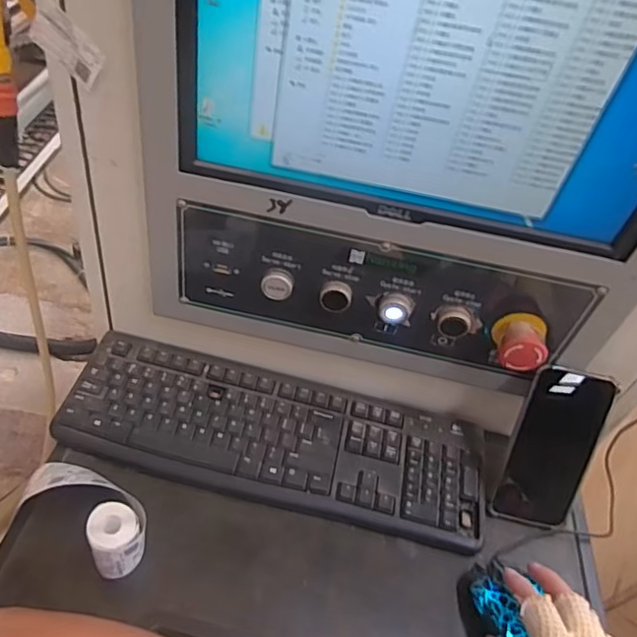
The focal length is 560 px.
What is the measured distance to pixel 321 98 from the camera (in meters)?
0.420

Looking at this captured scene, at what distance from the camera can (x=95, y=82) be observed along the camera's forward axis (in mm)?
438

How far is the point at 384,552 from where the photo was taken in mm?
531

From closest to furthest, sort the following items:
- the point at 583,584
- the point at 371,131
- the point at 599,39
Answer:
the point at 599,39 → the point at 371,131 → the point at 583,584

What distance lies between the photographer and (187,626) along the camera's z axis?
451 mm

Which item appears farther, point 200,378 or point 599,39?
point 200,378

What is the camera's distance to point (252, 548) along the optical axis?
502mm

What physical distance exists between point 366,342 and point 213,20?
0.313 meters

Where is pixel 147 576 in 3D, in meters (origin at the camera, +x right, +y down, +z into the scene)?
(-0.152, 0.227, 0.469)

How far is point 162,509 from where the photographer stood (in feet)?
1.684

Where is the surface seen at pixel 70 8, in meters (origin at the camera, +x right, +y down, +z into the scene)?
(-0.185, -0.228, 0.409)

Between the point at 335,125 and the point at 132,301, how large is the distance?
302mm

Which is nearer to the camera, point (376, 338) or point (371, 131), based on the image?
point (371, 131)

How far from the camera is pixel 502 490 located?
0.674 meters

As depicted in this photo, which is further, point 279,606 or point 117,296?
point 117,296

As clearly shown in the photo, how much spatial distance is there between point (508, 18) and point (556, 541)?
472mm

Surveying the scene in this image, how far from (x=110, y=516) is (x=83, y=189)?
30.0cm

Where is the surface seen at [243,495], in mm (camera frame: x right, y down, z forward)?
(-75, 173, 533)

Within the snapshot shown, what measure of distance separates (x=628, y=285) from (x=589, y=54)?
187 millimetres

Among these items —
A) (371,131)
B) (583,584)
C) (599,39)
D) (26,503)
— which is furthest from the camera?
(583,584)

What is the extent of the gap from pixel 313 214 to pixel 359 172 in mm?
50

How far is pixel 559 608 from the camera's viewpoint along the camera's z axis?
1.499ft

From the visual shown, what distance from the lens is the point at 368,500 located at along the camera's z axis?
547 millimetres
